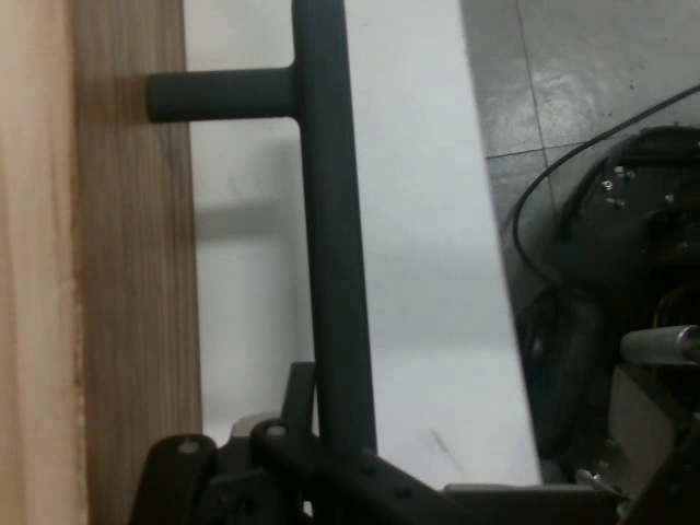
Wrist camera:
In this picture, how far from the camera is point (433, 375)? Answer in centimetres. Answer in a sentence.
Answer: In camera coordinates, point (433, 375) has a depth of 24.7 centimetres.
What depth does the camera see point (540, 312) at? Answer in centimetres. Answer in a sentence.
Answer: The camera sees point (540, 312) at a depth of 68.9 centimetres.
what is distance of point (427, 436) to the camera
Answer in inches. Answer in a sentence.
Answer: Point (427, 436) lies at roughly 9.6 inches from the camera.
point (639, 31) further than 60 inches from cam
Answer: No.
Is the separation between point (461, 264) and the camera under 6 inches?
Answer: No.
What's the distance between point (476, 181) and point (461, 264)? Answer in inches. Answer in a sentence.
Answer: The distance of point (476, 181) from point (461, 264) is about 1.3 inches.
